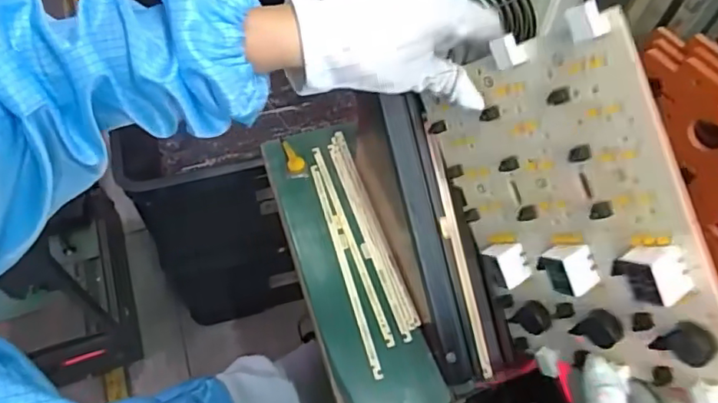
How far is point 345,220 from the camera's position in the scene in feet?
1.807

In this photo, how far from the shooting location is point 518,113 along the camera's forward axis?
1.162 ft

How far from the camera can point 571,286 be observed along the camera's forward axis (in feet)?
1.152

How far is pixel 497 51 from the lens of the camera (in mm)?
335

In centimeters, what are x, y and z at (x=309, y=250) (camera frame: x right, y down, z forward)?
(-4.8, 4.7, 55.0)

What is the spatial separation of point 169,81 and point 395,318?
29.4 cm

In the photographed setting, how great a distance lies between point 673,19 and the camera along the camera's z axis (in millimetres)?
431

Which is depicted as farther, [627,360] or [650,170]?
[627,360]

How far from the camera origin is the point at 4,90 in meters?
0.287

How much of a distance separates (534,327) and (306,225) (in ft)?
0.772

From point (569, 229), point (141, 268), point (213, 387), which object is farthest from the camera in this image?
point (141, 268)

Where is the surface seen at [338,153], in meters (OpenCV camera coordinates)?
(-0.022, -0.050, 0.588)

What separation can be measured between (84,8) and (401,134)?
24.0cm

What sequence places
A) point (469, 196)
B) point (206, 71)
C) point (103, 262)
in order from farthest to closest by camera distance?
point (103, 262)
point (469, 196)
point (206, 71)

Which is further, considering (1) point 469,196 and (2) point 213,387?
(2) point 213,387

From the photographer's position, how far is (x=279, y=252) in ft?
3.465

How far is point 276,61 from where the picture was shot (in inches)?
12.96

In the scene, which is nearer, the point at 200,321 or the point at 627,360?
the point at 627,360

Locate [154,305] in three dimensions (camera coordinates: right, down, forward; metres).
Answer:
(-0.470, 0.237, 1.295)

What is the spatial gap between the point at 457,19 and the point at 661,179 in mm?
136

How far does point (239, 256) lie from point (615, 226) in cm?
80.0

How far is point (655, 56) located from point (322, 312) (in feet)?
1.101

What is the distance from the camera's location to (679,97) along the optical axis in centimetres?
41.8
